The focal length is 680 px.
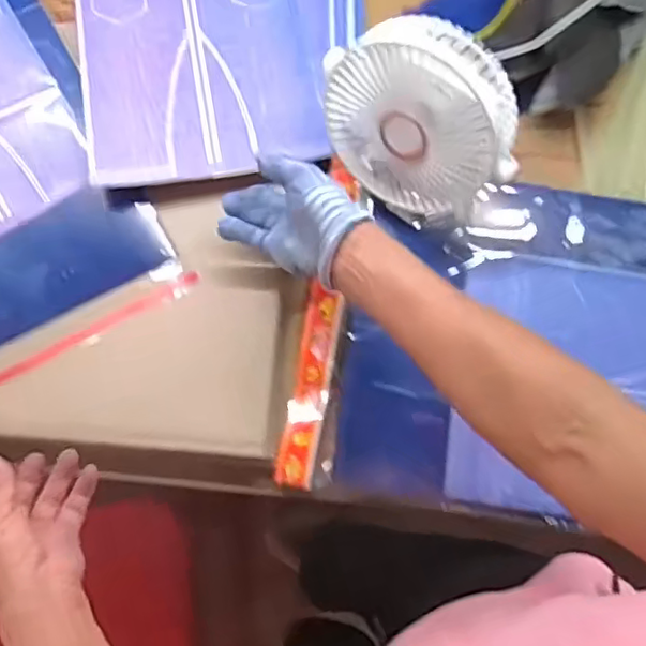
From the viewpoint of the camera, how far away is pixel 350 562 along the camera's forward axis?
1225 mm

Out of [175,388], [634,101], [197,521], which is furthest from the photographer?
[197,521]

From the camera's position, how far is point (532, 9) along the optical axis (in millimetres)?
653

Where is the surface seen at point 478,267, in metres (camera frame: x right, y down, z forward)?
(0.134, -0.050, 0.589)

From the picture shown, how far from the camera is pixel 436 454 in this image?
22.92 inches

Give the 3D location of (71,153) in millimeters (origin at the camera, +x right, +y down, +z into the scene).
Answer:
(-231, -156, 607)

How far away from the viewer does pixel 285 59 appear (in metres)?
0.635

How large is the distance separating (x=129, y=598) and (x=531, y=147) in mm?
695

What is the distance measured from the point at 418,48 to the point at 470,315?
0.629ft

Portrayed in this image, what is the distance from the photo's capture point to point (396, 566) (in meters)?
1.205

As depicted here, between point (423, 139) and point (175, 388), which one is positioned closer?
point (423, 139)

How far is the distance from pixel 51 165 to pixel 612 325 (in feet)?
1.701

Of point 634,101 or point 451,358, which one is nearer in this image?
point 451,358

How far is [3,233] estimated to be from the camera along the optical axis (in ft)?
1.947

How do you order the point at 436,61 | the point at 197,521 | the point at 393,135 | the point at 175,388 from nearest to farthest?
the point at 436,61 → the point at 393,135 → the point at 175,388 → the point at 197,521

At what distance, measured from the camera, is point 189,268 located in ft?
1.957

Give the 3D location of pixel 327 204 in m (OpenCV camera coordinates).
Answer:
(0.002, -0.085, 0.477)

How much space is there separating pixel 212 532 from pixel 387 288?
1.978 ft

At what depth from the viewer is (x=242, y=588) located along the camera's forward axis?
40.35 inches

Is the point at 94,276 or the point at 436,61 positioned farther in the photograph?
the point at 94,276

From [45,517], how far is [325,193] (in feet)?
1.046

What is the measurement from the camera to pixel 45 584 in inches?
16.82

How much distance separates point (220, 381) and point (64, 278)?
0.554 ft
